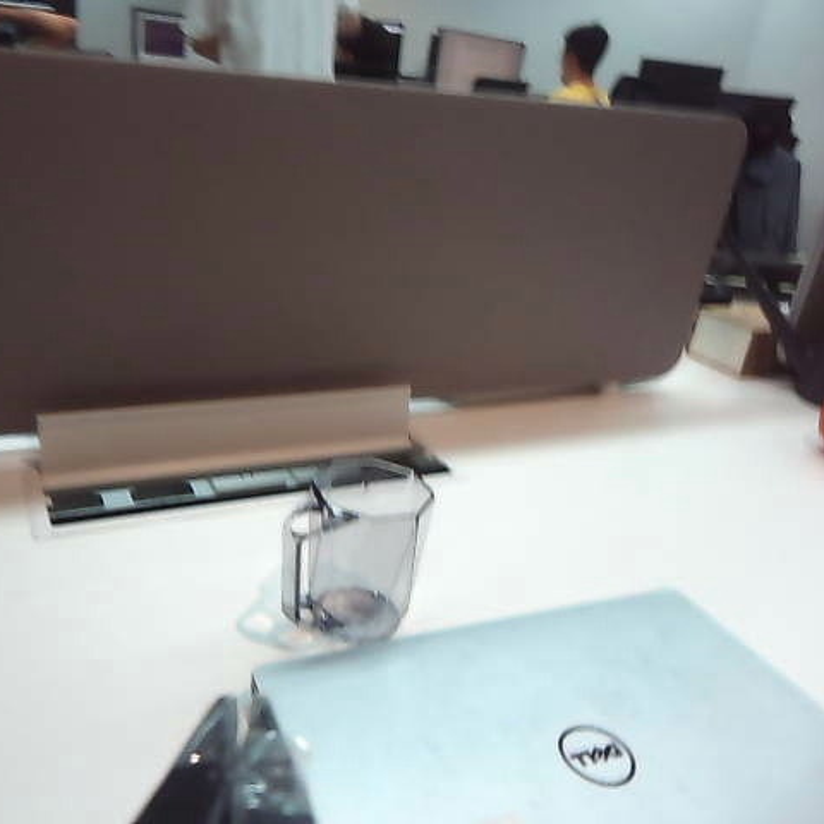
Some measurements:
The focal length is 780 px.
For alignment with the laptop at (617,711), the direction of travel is right.
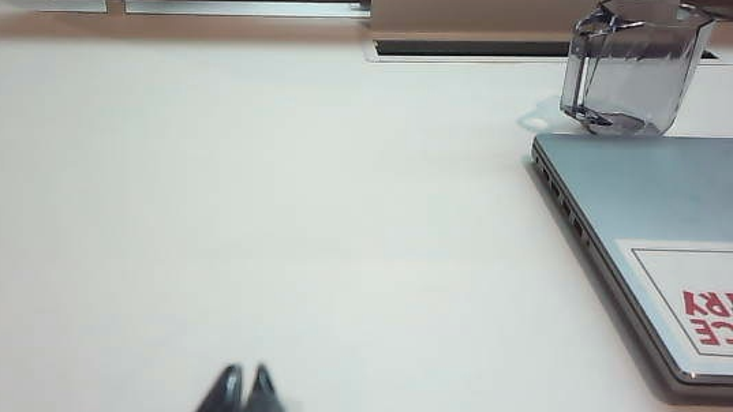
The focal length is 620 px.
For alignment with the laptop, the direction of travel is right.
